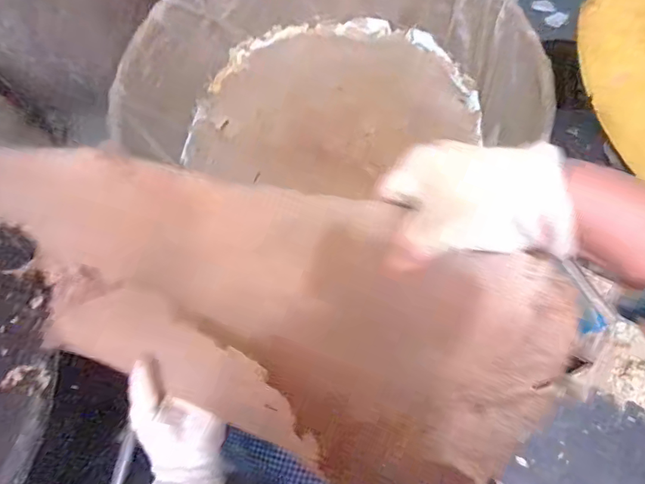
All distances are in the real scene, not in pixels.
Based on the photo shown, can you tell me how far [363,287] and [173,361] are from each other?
0.283 meters

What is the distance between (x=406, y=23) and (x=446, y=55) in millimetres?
124

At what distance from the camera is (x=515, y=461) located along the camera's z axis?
2.872 feet

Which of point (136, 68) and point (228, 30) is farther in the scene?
point (228, 30)

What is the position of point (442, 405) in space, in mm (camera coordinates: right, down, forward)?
(93, 125, 318)

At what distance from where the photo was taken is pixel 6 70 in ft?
3.998

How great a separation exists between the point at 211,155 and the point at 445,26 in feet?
1.897

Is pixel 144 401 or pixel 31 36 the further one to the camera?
pixel 31 36

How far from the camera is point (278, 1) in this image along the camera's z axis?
3.360ft

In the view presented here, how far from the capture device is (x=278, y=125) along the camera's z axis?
3.135ft

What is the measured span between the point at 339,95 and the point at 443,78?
22.5 cm

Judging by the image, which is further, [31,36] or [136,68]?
[31,36]

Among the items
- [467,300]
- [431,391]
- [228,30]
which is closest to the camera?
[467,300]

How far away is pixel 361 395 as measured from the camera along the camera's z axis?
14.07 inches

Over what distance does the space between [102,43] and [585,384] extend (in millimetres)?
1529

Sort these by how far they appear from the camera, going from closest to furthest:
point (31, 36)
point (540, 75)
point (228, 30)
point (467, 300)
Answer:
point (467, 300) → point (540, 75) → point (228, 30) → point (31, 36)

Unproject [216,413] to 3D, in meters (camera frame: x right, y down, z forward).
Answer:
(-0.111, 0.186, 0.479)

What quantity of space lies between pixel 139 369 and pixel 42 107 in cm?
111.1

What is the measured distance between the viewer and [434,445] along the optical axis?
1.084 feet

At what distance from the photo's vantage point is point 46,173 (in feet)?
1.696

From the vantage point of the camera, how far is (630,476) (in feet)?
2.749

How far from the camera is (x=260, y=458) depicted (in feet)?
1.521

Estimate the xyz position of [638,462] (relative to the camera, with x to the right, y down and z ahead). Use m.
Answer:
(0.694, 0.483, 0.845)
